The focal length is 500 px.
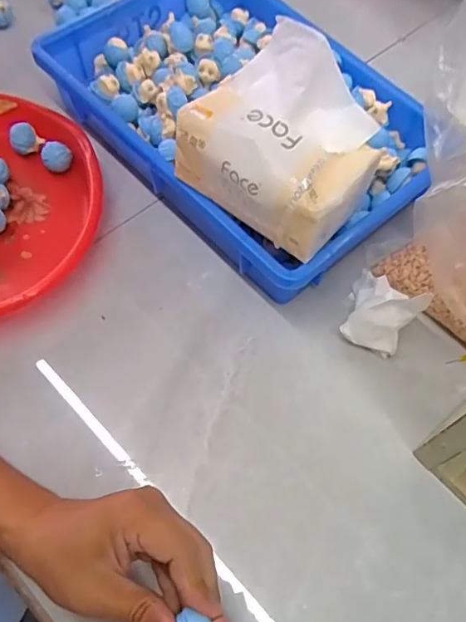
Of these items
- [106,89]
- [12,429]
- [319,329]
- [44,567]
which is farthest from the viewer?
[106,89]

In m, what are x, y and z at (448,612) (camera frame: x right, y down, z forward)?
(0.164, 0.232, 0.338)

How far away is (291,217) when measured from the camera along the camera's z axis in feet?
1.299

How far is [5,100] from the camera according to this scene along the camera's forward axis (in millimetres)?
544

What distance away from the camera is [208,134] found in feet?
1.365

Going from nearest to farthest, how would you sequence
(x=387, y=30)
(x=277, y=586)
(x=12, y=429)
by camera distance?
(x=277, y=586), (x=12, y=429), (x=387, y=30)

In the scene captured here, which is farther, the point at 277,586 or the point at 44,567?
the point at 277,586

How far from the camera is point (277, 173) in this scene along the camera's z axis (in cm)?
39.3

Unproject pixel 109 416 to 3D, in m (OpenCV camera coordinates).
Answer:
(-0.104, 0.095, 0.415)

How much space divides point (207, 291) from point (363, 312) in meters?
0.145

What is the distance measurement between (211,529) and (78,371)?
17.7cm

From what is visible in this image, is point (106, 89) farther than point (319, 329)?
Yes

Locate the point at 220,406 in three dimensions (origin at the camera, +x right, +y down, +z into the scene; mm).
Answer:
(-11, 89, 424)

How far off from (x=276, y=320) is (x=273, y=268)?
0.062 meters

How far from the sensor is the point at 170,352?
1.476ft

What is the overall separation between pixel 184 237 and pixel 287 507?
27.3 centimetres

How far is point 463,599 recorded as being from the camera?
0.342 metres

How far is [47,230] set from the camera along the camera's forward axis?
0.505 m

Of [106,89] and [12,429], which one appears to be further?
[106,89]

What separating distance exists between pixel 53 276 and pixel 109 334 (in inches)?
2.67

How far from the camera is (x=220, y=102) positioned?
16.83 inches

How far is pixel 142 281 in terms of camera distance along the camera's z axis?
483mm

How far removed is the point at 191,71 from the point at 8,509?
1.404 ft
